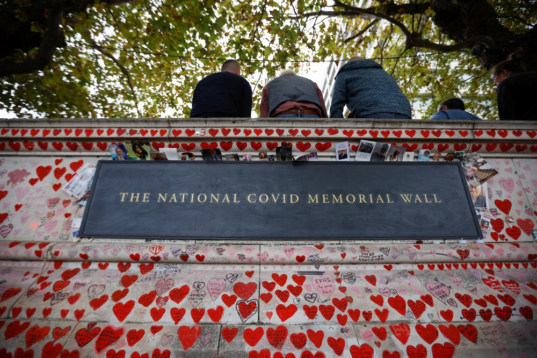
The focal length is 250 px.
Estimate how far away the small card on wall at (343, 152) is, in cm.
258.6
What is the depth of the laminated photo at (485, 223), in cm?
238.3
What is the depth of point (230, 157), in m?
2.574
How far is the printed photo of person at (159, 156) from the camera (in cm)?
262.5
